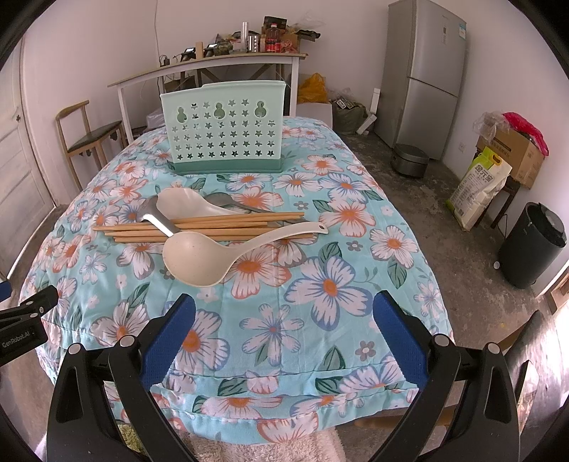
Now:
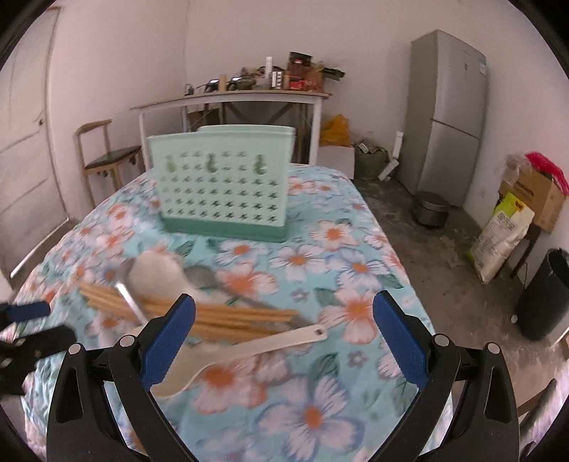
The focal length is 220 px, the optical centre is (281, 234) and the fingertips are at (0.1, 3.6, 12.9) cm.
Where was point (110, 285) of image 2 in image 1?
[135, 221]
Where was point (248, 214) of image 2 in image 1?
[250, 151]
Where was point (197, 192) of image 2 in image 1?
[206, 137]
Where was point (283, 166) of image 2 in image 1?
[279, 110]
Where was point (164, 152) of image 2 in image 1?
[175, 106]
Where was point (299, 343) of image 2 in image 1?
[308, 232]
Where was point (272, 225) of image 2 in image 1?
[271, 158]
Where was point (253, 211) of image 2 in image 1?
[254, 148]
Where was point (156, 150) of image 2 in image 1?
[167, 105]
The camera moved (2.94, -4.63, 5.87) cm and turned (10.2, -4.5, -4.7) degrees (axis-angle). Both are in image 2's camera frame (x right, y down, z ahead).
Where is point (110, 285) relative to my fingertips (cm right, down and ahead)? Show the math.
Match in image 1: (135, 221)
Lens distortion: too large to triangulate
Estimated depth ≈ 19.3 cm
Right of the camera ≈ -20.0 cm
Down from the camera ≈ 6.0 cm
Offset = (right, down, depth) - fingertips = (-20.0, 6.0, 19.3) - (0.1, 3.6, 12.9) = (-20.1, 2.4, 6.4) cm
Between the fingers? no
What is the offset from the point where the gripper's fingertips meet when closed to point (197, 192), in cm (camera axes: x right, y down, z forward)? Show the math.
Match in image 1: (206, 137)
Lens distortion: too large to triangulate
Estimated depth ≈ 26.2 cm
Right of the camera ≈ -10.7 cm
Down from the camera ≈ -5.4 cm
Offset = (right, down, depth) - fingertips = (-10.7, -5.4, 26.2) - (0.1, 3.6, 12.9) = (-10.8, -9.0, 13.3) cm
Between the fingers? no
